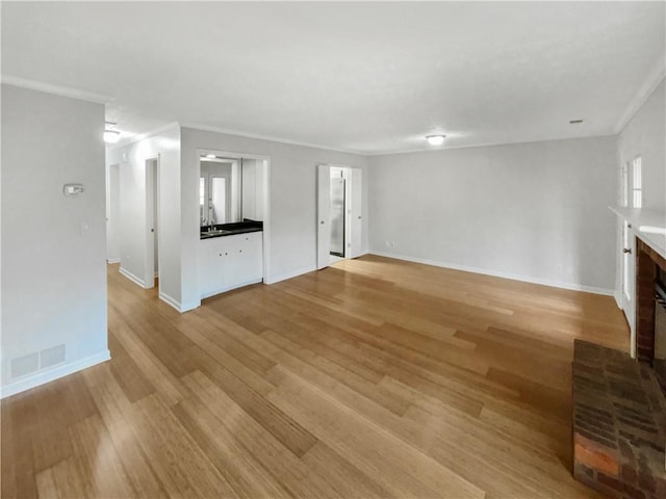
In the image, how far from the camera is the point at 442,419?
7.16 feet

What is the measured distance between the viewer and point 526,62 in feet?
7.11

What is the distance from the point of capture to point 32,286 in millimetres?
2549

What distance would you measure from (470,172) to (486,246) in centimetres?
152

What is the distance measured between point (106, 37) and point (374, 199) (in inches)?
245

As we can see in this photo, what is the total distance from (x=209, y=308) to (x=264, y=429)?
8.38 ft

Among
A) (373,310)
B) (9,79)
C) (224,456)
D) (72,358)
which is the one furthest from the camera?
(373,310)

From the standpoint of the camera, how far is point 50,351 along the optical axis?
2.67 metres

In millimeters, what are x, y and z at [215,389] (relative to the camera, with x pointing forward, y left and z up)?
(2508, 974, -1164)

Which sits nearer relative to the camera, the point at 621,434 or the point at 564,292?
the point at 621,434

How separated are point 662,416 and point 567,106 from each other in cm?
293

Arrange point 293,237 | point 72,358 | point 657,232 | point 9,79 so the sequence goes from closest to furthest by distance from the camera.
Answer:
point 657,232
point 9,79
point 72,358
point 293,237

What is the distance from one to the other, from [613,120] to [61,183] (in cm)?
607

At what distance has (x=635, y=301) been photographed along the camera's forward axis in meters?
2.55

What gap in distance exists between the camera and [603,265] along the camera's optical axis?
4.79 metres

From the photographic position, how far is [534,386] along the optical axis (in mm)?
2551

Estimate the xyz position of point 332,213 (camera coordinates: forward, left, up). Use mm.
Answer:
(7797, 13, 928)

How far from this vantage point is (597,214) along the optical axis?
478cm

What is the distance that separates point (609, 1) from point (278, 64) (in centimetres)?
192

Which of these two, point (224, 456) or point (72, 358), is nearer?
point (224, 456)

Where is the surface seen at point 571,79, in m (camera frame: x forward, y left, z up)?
(2.48, -1.96, 1.40)

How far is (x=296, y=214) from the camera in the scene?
574 cm

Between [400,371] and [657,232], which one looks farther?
[400,371]
